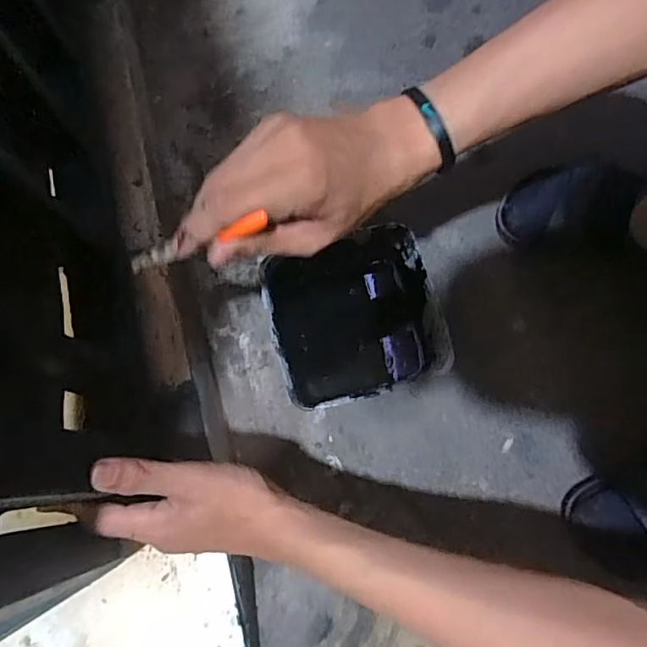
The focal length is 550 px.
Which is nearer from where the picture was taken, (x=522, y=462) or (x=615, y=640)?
(x=615, y=640)

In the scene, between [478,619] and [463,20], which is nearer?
[478,619]

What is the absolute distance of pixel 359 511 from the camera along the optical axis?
1.783ft

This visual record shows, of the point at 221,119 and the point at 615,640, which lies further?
the point at 221,119

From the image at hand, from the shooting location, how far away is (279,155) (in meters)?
0.307

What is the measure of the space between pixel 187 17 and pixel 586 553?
0.766 meters

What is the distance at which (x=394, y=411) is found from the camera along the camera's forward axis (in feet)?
1.882

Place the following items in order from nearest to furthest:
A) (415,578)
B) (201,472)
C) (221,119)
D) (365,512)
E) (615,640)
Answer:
(615,640), (415,578), (201,472), (365,512), (221,119)

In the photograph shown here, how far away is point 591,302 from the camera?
1.906ft

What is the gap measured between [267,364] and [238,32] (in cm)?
43.4

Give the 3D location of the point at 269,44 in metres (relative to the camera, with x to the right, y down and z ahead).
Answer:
(-0.068, -0.353, 0.693)

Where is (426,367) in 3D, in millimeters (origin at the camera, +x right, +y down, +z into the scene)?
(96, 41, 512)

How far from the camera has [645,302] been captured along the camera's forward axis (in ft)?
1.863

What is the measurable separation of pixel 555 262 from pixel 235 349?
353mm

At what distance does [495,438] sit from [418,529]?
12.1 cm

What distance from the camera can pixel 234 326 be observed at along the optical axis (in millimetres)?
591

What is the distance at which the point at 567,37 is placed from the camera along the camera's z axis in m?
0.332

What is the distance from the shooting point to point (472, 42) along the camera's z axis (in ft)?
2.248

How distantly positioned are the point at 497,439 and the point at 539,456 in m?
0.043

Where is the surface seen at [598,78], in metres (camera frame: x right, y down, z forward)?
(0.174, -0.155, 0.347)

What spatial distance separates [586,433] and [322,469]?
269 mm

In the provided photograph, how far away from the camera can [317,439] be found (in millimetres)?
563

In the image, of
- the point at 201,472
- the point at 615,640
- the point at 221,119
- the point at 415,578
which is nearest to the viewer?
the point at 615,640
